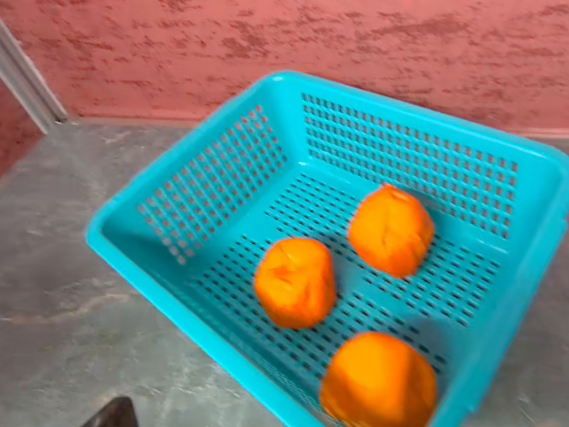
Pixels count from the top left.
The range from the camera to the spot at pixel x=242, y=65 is 61.9 centimeters.
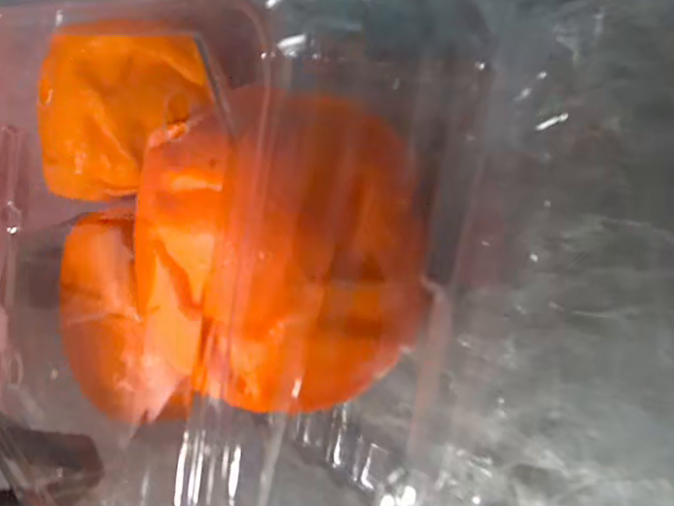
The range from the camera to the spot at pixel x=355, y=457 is 21.0 centimeters.
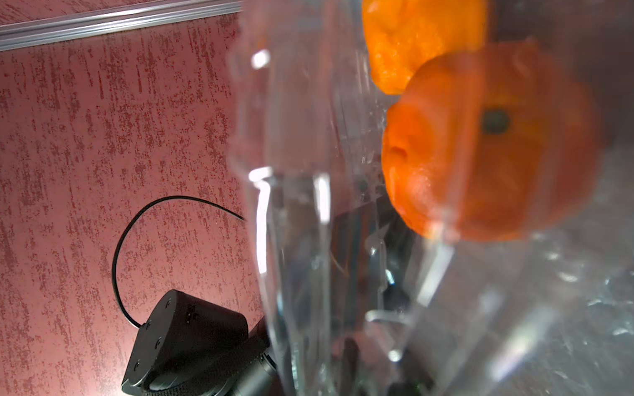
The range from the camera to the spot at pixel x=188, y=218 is 65.4 centimeters.
